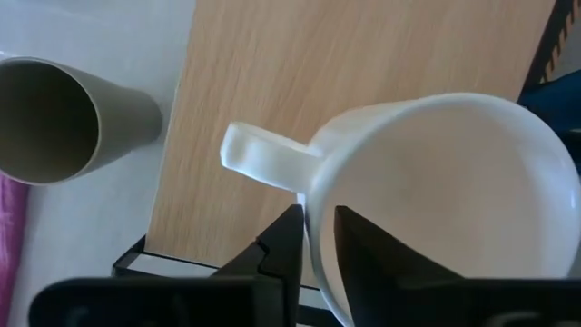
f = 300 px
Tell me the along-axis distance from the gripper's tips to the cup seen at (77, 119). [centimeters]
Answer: Approx. 15.1 cm.
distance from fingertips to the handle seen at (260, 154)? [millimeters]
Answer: It measures 32 mm.
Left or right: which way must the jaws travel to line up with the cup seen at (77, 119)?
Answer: From what I can see, left.
